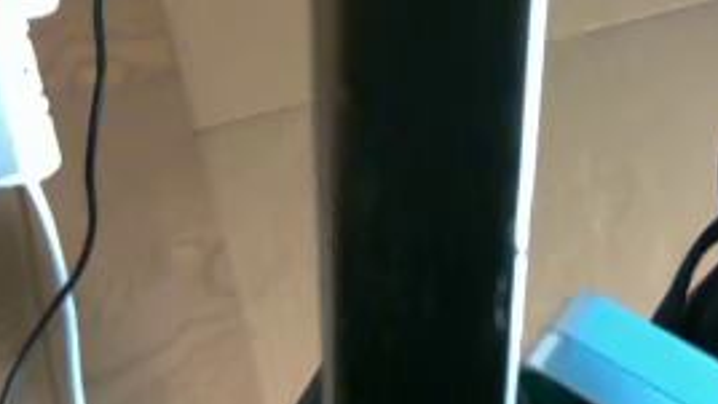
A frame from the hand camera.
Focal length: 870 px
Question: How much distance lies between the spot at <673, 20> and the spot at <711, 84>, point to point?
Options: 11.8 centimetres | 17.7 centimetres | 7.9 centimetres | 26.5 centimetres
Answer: 7.9 centimetres

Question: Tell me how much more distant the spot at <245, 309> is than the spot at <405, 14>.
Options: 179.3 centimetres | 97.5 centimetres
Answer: 97.5 centimetres

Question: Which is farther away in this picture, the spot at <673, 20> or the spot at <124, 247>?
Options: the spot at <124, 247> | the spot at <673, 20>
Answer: the spot at <673, 20>

